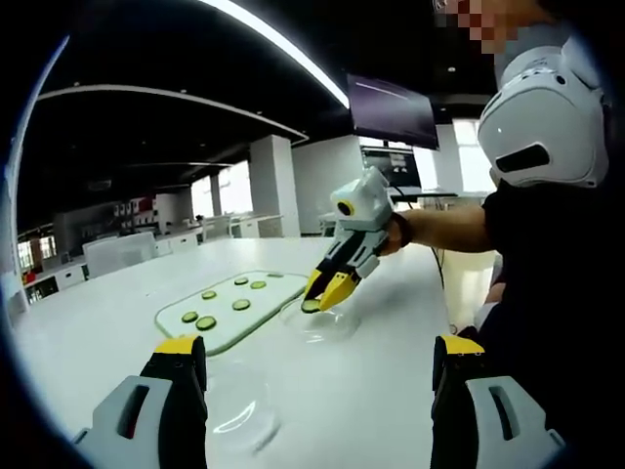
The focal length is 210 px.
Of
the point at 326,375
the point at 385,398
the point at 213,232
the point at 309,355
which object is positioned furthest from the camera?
the point at 213,232

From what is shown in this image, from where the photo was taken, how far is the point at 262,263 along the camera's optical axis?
58.3 cm

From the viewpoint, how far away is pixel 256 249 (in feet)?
2.598

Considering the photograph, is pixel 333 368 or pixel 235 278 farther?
pixel 235 278

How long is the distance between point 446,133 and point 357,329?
495.8cm

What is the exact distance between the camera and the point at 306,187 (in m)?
5.206

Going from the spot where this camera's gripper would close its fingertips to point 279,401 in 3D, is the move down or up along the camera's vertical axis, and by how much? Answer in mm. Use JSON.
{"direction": "down", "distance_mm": 91}

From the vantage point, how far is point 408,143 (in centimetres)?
87.9

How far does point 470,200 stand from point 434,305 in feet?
14.831

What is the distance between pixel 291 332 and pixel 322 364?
2.95 inches

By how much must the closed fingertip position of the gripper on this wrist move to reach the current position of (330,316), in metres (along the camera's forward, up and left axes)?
(0.154, -0.060, -0.018)

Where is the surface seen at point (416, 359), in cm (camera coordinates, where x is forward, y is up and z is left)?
(16.6, -12.2, -9.8)

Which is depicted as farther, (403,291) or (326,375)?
(403,291)

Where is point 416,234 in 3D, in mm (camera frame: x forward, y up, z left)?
(312, 7, -159)

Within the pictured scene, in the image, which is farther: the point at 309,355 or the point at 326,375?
the point at 309,355

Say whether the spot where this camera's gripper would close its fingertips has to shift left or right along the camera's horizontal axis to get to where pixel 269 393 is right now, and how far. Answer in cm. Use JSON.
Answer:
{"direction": "left", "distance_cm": 4.3}

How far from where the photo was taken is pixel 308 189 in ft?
17.044

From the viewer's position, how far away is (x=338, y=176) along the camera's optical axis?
15.754 feet

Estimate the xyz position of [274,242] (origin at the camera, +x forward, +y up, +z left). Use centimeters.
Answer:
(89.9, -2.0, 19.6)

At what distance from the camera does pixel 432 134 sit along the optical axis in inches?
36.66

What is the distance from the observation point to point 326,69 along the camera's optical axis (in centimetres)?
206.3

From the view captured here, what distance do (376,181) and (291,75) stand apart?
318.9 centimetres

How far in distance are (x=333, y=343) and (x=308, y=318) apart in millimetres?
71

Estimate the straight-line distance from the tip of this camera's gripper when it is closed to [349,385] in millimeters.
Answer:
91

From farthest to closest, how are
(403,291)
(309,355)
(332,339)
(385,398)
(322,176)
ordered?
(322,176) > (403,291) > (332,339) > (309,355) > (385,398)

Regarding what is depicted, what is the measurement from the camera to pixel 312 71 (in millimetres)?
1923

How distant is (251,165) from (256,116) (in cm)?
158.3
